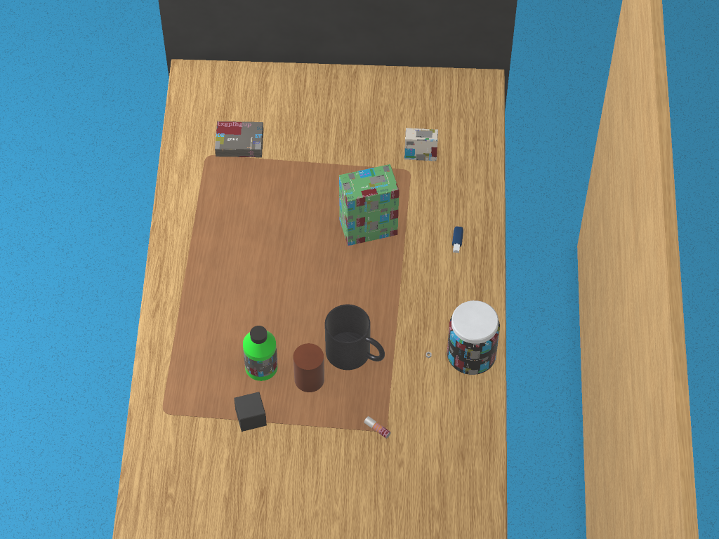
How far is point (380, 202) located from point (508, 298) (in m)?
0.883

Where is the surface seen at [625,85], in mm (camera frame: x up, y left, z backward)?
(347, -500, -3413)

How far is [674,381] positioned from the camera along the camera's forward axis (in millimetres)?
2698

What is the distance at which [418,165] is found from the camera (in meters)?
3.528

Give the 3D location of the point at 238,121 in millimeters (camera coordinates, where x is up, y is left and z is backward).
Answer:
(290, 237, -3551)

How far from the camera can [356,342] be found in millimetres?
3201

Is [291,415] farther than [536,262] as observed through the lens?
No

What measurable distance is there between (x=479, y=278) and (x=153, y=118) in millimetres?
1321

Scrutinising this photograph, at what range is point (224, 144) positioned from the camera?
3.520 metres

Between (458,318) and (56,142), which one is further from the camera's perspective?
(56,142)

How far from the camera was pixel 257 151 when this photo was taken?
352.2 cm

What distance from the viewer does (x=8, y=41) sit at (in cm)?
455.4

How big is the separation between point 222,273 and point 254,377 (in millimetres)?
238

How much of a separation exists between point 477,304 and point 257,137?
0.609m

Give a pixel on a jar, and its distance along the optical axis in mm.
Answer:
[473, 337], 3173 mm

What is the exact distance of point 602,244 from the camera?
3.710 meters

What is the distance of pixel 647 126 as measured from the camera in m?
3.083

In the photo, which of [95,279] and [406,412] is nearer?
[406,412]
